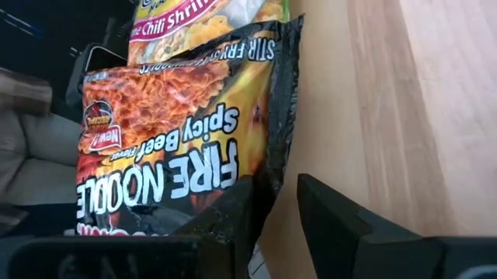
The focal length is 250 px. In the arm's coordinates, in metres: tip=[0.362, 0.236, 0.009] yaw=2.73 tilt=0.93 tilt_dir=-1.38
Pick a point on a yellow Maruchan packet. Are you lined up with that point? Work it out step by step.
Yellow Maruchan packet: pixel (178, 24)
Where the gripper would land if it went straight down: (273, 184)
Error right in the picture: about -0.041 m
Error up in the picture: about 0.092 m
Picture right, in the arm's axes = (cos(yaw), sin(yaw)) = (cos(2.73), sin(2.73)) = (-0.916, 0.400)
Picture up, in the arm's axes = (-sin(yaw), cos(yaw)) = (-0.400, -0.916)
Move = error right * picture right + error up * picture up = -0.041 * (-0.916, 0.400) + 0.092 * (-0.400, -0.916) = (0.001, -0.101) m
Goal = tip + move = (0.362, 0.236) + (0.001, -0.101) = (0.363, 0.135) m
Distance to move = sqrt(0.001^2 + (-0.101)^2) = 0.101 m
Lined up (within 0.02 m)? 0.101 >= 0.02, so no
